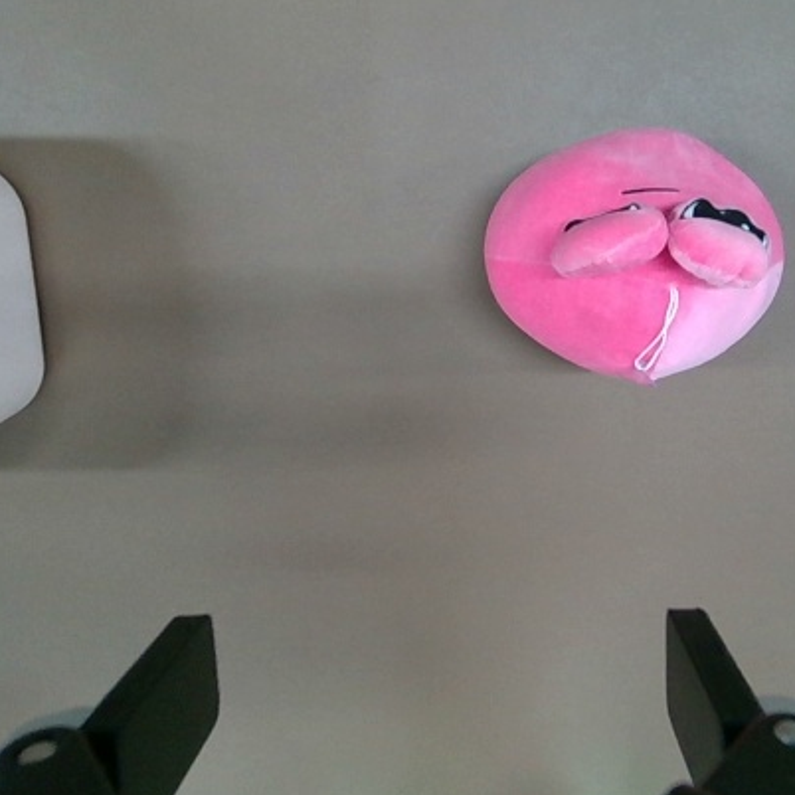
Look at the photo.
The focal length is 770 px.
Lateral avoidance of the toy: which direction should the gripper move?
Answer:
left
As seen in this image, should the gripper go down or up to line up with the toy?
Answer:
up
